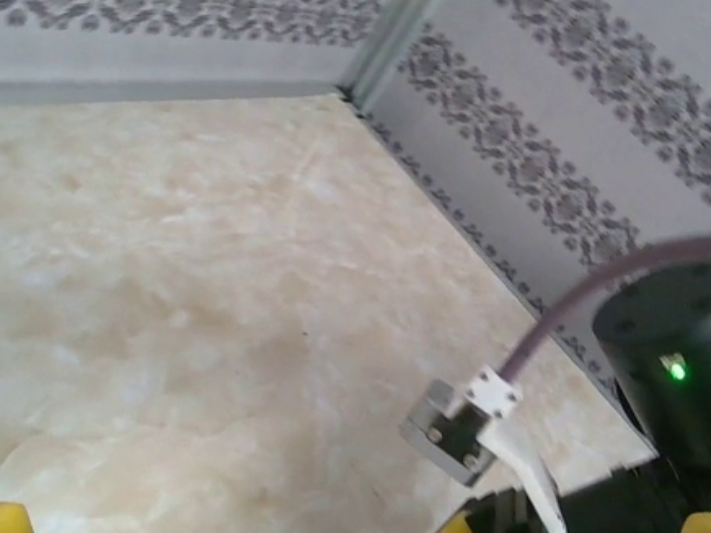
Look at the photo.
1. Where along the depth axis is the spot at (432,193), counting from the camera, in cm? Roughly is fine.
81 centimetres
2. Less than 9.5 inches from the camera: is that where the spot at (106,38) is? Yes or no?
no
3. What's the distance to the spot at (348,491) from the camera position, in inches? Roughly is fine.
16 inches
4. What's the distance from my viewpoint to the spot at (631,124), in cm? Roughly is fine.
65 centimetres
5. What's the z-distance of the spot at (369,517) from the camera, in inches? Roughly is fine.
16 inches
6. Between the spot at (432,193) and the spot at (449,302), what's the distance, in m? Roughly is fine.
0.25 metres
